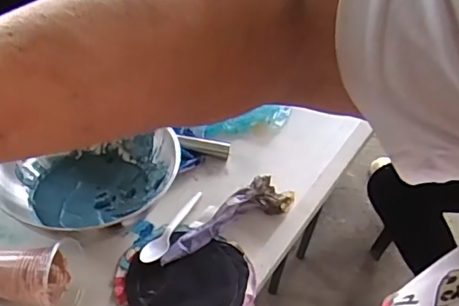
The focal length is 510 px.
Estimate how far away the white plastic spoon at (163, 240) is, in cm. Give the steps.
Edge pixels: (201, 196), (139, 259)
Real size across the line of sight ≈ 11.6 cm
Size in the image = √((201 - 139)² + (259 - 196)²) = 88 px
Distance = focal length · real size / size in the image = 510 · 11.6 / 88 = 67.2 cm
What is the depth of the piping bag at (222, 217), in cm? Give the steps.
Edge pixels: (161, 257), (294, 198)
Real size across the line of sight ≈ 18.8 cm
Size in the image = √((294 - 161)² + (257 - 198)²) = 145 px
Distance = focal length · real size / size in the image = 510 · 18.8 / 145 = 66.1 cm
